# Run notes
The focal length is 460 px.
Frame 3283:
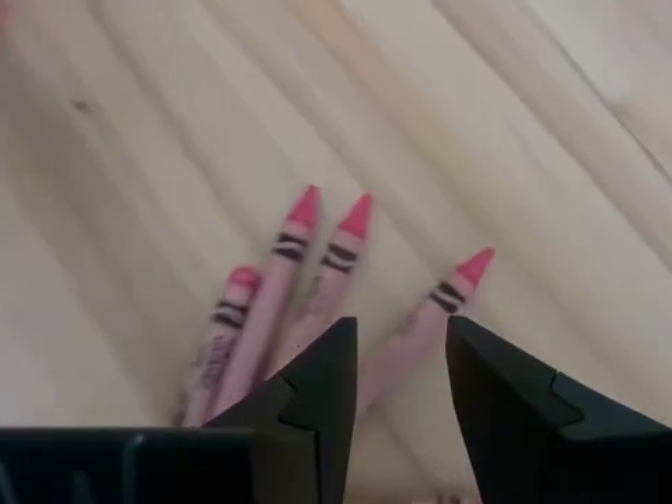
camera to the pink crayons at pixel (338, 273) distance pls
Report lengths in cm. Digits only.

13.3

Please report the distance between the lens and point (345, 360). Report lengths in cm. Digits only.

8.2

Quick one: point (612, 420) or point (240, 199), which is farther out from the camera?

point (240, 199)

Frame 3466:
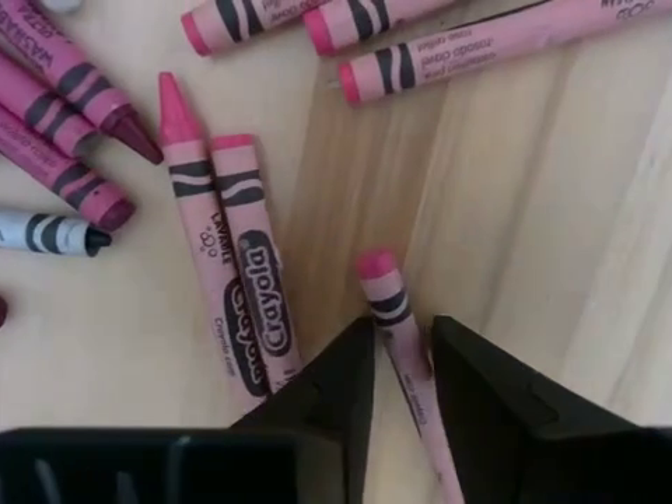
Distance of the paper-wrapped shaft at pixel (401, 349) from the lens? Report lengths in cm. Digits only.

10.3

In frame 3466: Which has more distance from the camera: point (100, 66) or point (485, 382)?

point (100, 66)

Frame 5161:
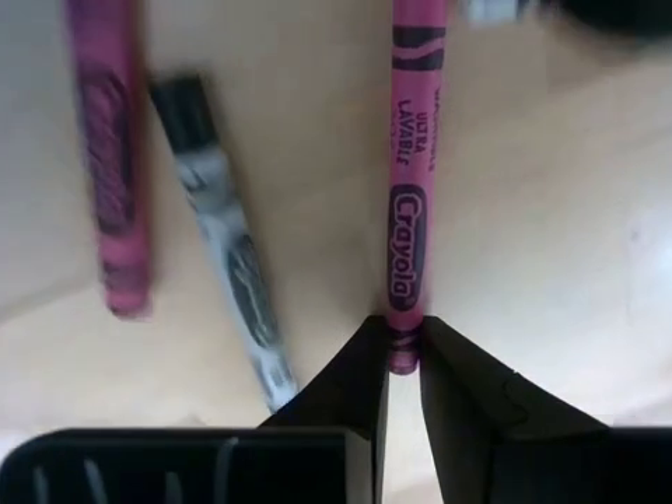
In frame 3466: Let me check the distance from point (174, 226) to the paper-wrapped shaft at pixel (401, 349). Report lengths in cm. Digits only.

5.8

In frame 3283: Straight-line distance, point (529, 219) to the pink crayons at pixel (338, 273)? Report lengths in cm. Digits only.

6.1

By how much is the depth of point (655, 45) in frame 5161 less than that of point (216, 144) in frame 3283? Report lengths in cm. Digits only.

6.3

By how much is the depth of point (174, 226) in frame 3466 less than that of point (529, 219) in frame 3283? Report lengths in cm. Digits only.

3.1

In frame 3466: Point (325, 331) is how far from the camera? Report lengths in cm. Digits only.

10.7

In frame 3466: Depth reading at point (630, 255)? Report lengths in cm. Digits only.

10.2

